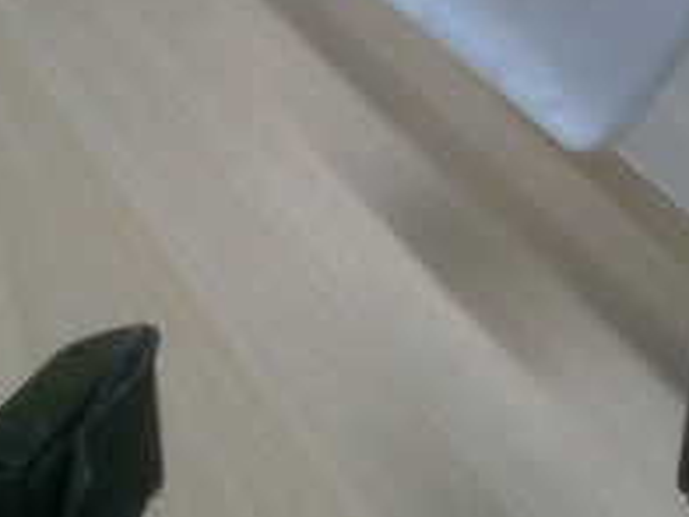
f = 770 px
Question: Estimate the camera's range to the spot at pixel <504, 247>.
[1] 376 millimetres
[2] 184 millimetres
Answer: 2

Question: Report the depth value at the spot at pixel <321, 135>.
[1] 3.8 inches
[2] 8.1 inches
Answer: 2

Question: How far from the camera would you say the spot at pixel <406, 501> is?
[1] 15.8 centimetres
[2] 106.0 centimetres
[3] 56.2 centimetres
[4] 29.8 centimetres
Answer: 1

